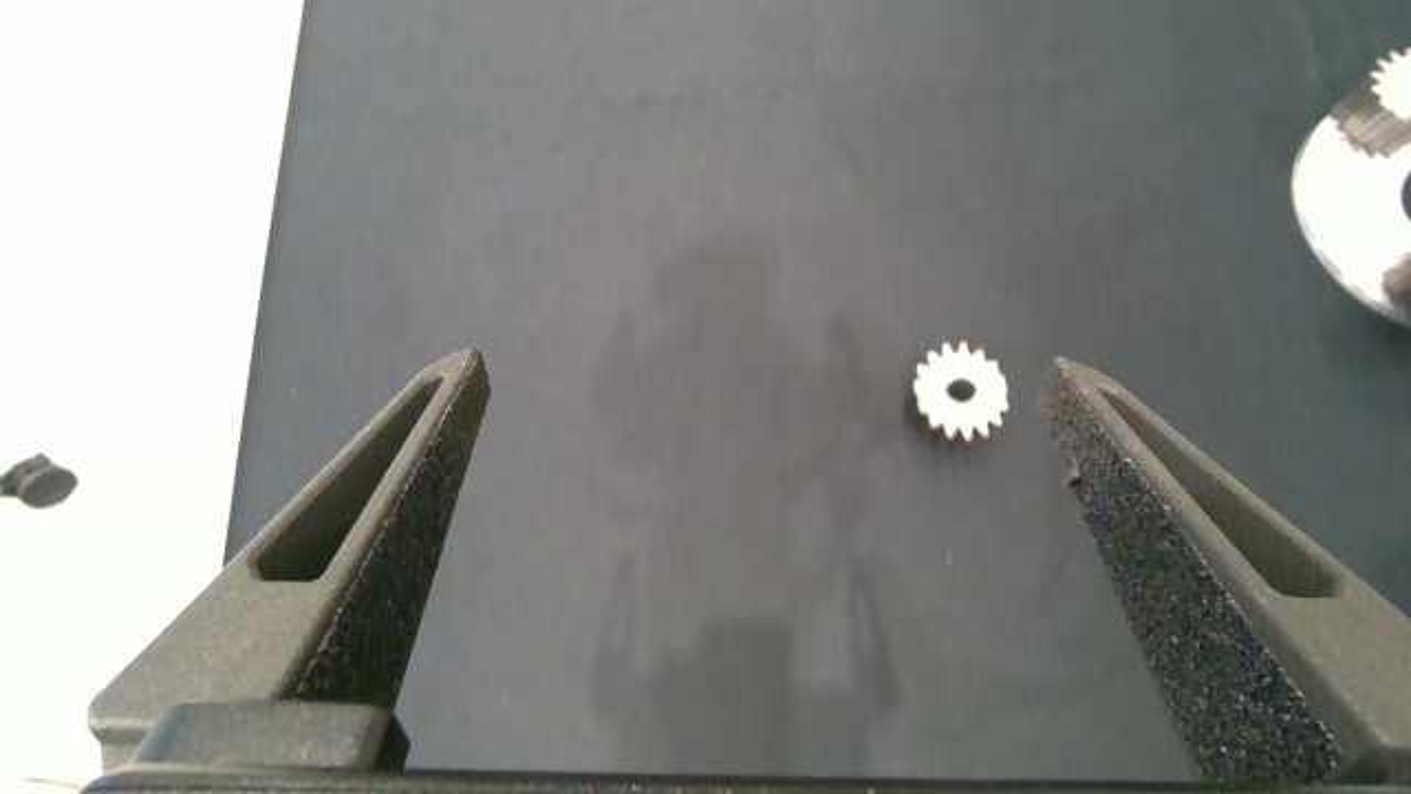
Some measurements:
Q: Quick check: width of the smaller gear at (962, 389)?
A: About 4.2 cm
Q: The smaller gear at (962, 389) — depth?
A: About 33.6 cm
